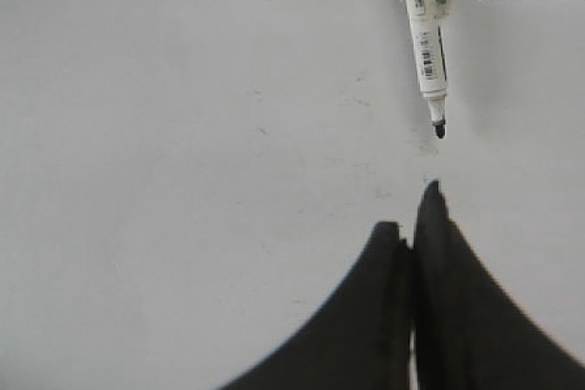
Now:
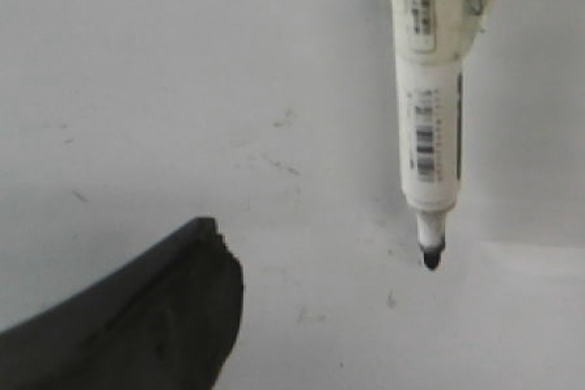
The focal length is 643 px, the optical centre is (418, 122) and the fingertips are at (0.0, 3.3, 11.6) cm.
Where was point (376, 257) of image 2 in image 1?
[413, 149]
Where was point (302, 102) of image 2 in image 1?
[370, 66]
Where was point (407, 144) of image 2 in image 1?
[419, 62]
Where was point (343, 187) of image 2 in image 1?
[393, 111]
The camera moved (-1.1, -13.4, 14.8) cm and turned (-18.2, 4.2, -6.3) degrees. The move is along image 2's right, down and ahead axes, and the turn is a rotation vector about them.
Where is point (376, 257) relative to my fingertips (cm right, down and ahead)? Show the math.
In image 1: (413, 149)
Lens distortion: small
With the camera's turn undone = (413, 149) rotated by (18.2, -4.2, 6.3) degrees = (373, -63)
Shift in y = -63 - 257 = -320 px
Pixels from centre = -63 - 122 = -185 px
Depth = (focal length × move down - pixels from centre × move ahead) / shift = (643 × (-13.4) - (-185) × 14.8) / (-320) = (-8616.2 - (-2738)) / (-320) = -5878.2 / (-320) = 18.4 cm
Right of the camera = (x - centre x) × depth / focal length = (376 - 418) × 18.4 / 643 = -1.2 cm
Down from the camera = (y - centre y) × depth / focal length = (257 - 122) × 18.4 / 643 = 3.9 cm
From the fingertips = (right, down, depth) - fingertips = (-1.2, 3.9, 18.4) - (0.0, 3.3, 11.6) = (-1.2, 0.6, 6.8) cm
Between the fingers? no
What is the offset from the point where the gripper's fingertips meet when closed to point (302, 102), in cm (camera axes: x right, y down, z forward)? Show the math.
In image 1: (370, 66)
Lens distortion: small
With the camera's turn undone = (370, 66) rotated by (18.2, -4.2, 6.3) degrees = (335, -163)
Shift in y = -163 - 102 = -265 px
Pixels from centre = -163 - 122 = -285 px
Depth = (focal length × move down - pixels from centre × move ahead) / shift = (643 × (-13.4) - (-285) × 14.8) / (-265) = (-8616.2 - (-4218)) / (-265) = -4398.2 / (-265) = 16.6 cm
Right of the camera = (x - centre x) × depth / focal length = (302 - 418) × 16.6 / 643 = -3.0 cm
Down from the camera = (y - centre y) × depth / focal length = (102 - 122) × 16.6 / 643 = -0.5 cm
From the fingertips = (right, down, depth) - fingertips = (-3.0, -0.5, 16.6) - (0.0, 3.3, 11.6) = (-3.0, -3.8, 5.0) cm
Between the fingers? no
